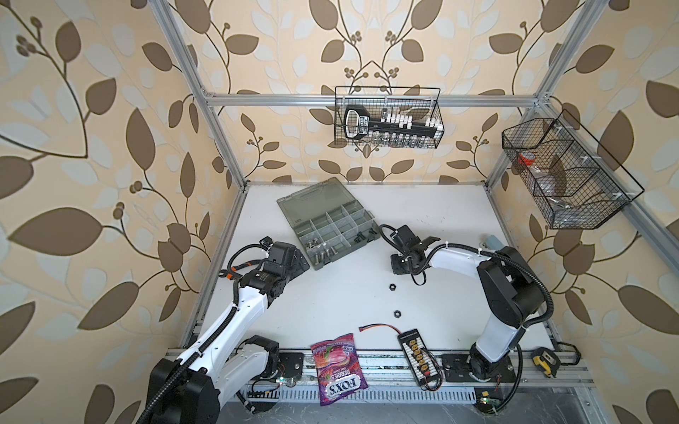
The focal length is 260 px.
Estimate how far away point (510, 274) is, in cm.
54.4
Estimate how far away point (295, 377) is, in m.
0.732
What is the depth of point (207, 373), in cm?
41.3
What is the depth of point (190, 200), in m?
0.891
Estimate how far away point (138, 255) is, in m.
0.680
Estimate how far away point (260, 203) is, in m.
1.168
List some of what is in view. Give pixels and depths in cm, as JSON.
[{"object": "red black wire lead", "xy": [360, 328], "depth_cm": 82.4}, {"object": "purple Fox's candy bag", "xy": [340, 374], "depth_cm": 71.9}, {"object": "socket set with ratchet", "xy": [385, 130], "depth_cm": 85.0}, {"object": "grey plastic organizer box", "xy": [328, 221], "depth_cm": 108.2}, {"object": "yellow tape measure", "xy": [540, 357], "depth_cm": 74.5}, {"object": "black parallel charging board", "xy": [422, 366], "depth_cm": 73.6}]
